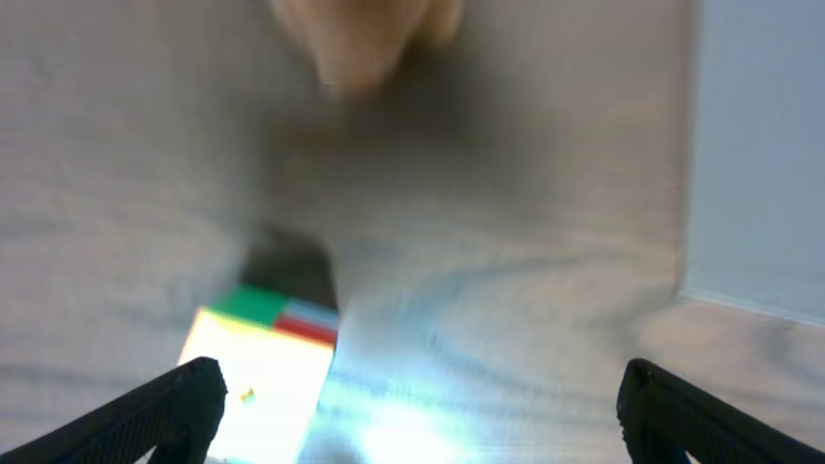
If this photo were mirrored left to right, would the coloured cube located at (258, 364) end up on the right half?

yes

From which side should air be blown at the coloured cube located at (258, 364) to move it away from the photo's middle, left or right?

right

